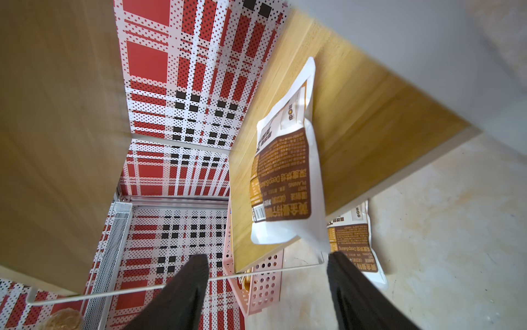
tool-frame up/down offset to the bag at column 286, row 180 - 2.3 cm up
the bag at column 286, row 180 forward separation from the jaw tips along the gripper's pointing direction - 4.2 cm
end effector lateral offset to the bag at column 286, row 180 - 1.3 cm to the right
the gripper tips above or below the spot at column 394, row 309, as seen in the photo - above
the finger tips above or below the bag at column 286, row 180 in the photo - below
